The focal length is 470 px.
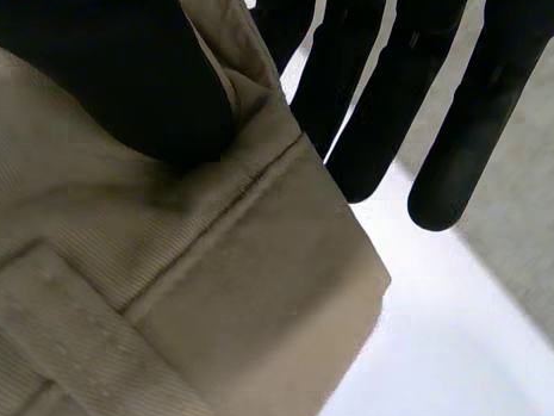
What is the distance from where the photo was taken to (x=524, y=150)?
1.710ft

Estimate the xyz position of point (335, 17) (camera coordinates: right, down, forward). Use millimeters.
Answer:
(17, -54, 134)

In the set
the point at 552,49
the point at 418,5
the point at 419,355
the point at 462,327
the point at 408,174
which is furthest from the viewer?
the point at 408,174

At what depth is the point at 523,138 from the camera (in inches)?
20.48

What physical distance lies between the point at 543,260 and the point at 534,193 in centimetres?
7.8

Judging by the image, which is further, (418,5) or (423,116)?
(423,116)

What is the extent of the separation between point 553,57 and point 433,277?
0.923 feet

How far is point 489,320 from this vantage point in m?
0.452

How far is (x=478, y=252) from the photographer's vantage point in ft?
1.848

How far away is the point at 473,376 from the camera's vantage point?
350mm

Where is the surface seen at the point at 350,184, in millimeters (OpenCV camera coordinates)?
(22, -7, 140)

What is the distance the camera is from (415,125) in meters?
0.584

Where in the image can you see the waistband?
[274, 256]

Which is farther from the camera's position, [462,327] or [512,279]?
[512,279]

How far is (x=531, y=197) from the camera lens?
52.3 centimetres

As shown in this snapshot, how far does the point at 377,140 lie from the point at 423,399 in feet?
0.704

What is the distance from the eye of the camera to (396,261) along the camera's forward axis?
39.3cm

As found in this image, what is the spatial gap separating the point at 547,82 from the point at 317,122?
1.537ft
